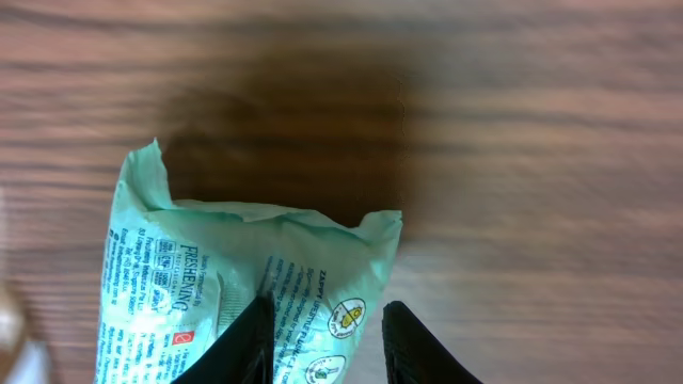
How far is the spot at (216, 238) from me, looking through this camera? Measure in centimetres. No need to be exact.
9 centimetres.
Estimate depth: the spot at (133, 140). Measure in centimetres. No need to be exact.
10 centimetres.
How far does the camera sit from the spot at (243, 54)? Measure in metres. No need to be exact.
0.09 metres.
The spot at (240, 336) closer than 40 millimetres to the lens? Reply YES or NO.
NO.
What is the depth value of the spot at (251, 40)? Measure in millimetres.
90 millimetres.
